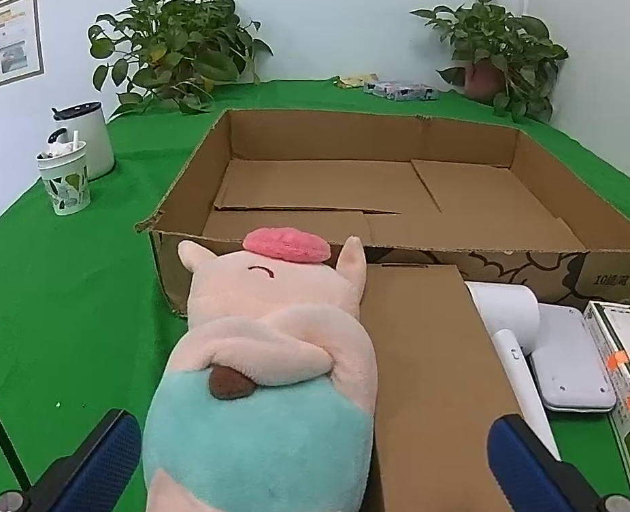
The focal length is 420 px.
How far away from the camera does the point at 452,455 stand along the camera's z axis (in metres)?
0.158

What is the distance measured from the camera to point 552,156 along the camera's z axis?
19.61 inches

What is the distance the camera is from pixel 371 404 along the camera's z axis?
0.163m

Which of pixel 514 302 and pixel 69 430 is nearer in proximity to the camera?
pixel 69 430

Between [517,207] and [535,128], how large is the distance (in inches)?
26.07

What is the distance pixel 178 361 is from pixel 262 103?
0.907 m

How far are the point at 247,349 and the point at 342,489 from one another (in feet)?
0.205

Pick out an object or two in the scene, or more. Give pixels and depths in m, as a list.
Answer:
- patterned cup (65, 179): 0.451 m
- large open cardboard tray (608, 278): 0.309 m
- long brown box (446, 432): 0.169 m
- plush pig (262, 418): 0.140 m

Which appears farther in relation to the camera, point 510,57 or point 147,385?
point 510,57

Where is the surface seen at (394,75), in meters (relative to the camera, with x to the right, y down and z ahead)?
(0.267, -0.613, 1.304)

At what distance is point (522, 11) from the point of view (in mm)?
1154

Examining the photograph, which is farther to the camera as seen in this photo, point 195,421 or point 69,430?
point 69,430

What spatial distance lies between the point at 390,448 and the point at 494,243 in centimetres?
32.3

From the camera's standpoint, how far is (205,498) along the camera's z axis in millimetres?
117

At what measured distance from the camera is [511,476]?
0.085 metres

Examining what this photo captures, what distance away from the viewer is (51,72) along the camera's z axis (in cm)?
116.9

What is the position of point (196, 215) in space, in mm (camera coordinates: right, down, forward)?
(-114, -40, 391)

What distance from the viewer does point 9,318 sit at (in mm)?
300
